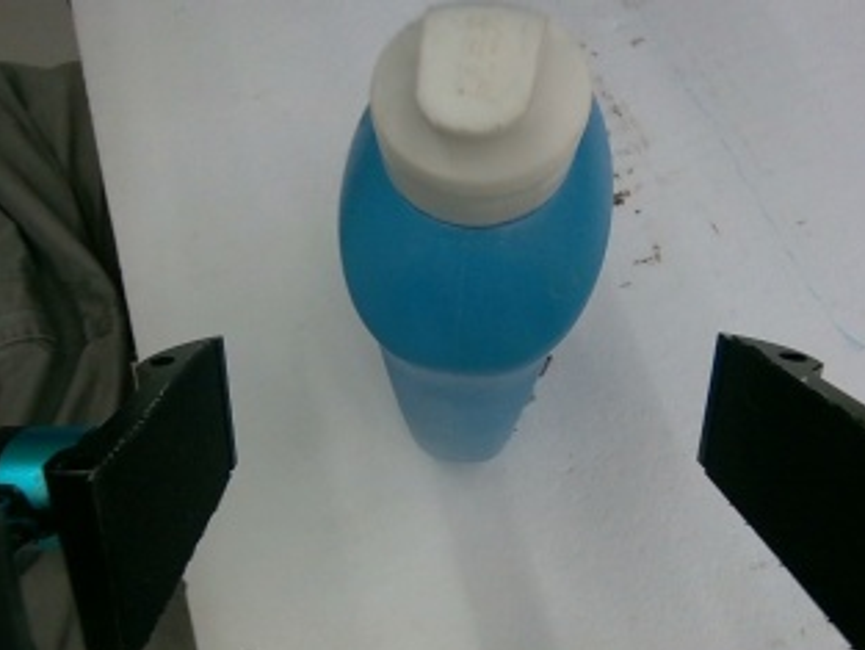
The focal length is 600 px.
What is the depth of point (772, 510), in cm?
8.6
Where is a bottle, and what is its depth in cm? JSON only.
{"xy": [473, 208], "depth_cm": 8.7}
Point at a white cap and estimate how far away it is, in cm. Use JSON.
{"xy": [482, 78], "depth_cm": 7.6}
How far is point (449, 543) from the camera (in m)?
0.246
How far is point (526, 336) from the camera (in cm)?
10.3
